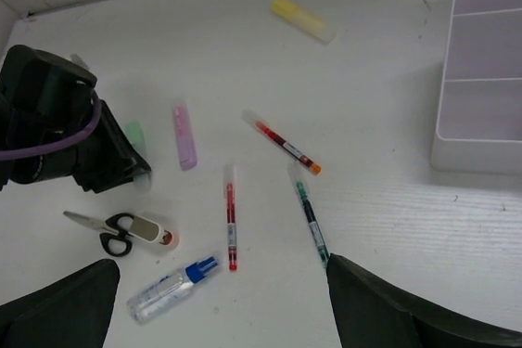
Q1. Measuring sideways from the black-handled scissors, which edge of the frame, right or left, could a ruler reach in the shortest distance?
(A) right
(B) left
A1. (B)

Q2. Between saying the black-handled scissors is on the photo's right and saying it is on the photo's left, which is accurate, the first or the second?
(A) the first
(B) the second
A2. (B)

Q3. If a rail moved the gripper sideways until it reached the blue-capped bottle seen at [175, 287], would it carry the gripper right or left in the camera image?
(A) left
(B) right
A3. (A)

